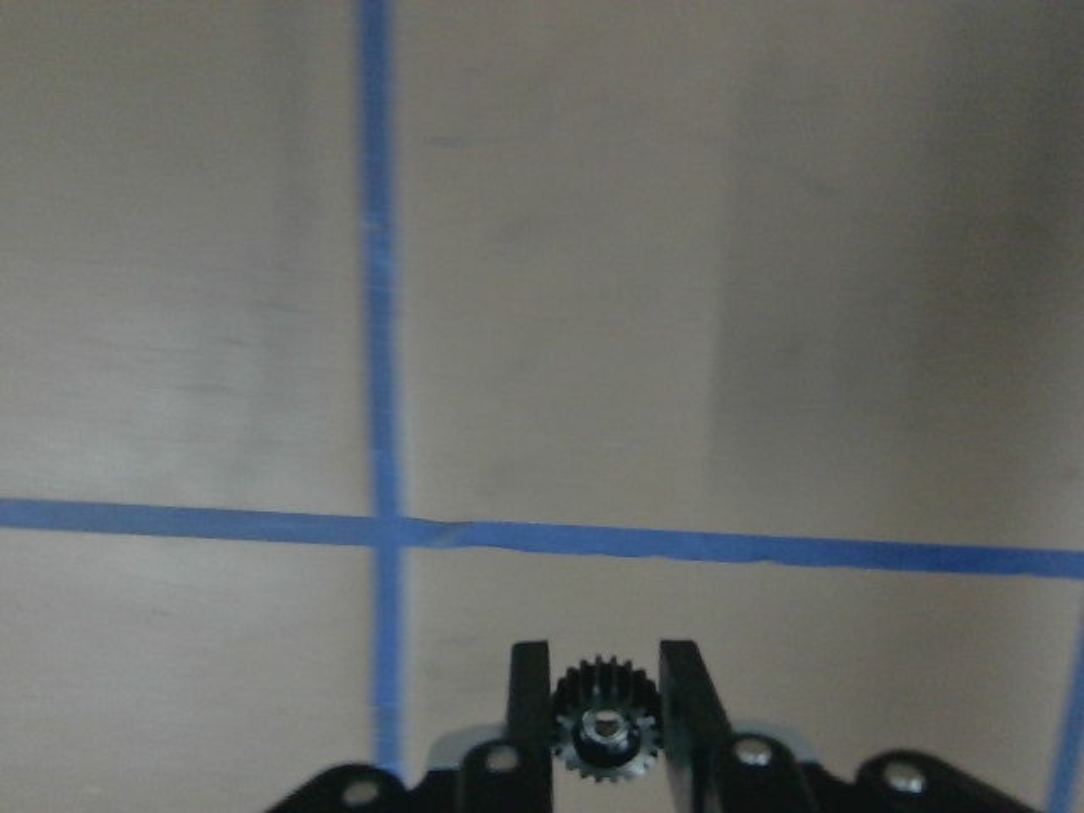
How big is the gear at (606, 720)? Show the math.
Actual span ~ 2.0 cm
Opposite edges: (606, 661), (606, 778)
Span in the image = 778 - 661 = 117 px
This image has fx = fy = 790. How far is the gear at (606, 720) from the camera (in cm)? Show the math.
Distance from the camera = focal length * actual span / span in the image = 790 * 2.0 / 117 = 13.5 cm
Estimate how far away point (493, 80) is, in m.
0.222
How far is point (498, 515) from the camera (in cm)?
25.1
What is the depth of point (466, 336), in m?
0.238
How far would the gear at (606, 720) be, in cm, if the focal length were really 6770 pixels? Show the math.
Distance from the camera = focal length * actual span / span in the image = 6770 * 2.0 / 117 = 115.7 cm
